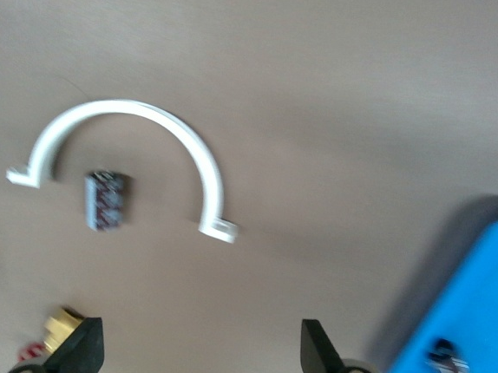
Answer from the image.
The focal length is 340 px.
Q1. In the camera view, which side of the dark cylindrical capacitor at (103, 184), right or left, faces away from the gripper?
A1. Left

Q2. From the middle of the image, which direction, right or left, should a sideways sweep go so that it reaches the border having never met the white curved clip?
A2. Right

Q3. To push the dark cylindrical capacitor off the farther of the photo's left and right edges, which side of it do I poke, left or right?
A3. Left

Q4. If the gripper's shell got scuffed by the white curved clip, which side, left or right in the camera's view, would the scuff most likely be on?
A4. Left

